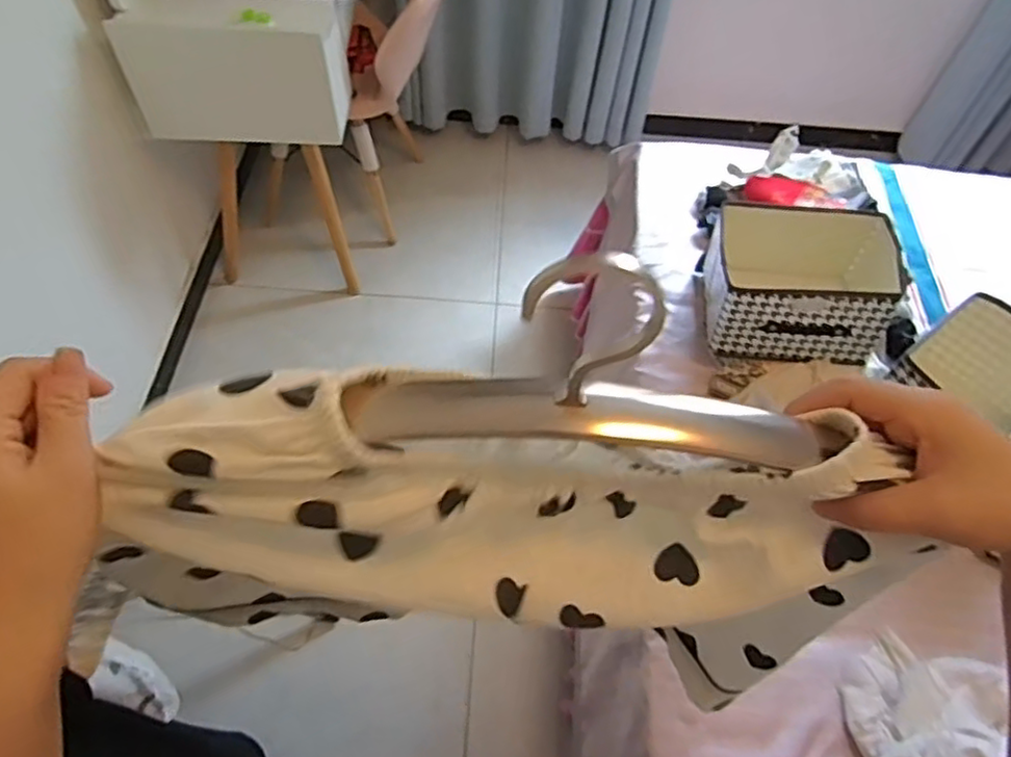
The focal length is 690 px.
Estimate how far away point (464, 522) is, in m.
0.30
